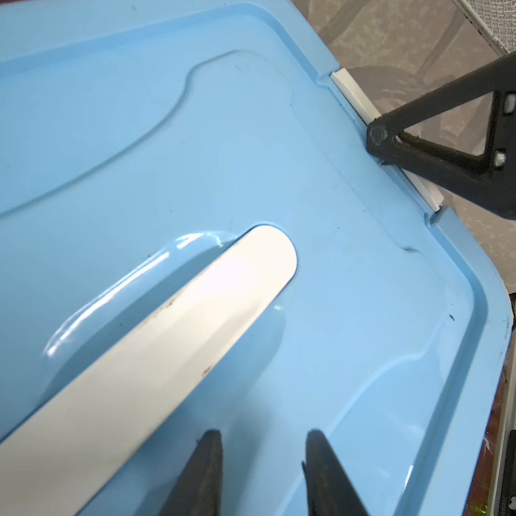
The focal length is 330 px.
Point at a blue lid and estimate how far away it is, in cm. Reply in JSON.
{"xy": [20, 146], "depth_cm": 10.2}
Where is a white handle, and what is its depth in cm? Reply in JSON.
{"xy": [50, 466], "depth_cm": 8.0}
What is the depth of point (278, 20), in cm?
17.6
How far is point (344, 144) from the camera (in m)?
0.177
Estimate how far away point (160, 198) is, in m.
0.118
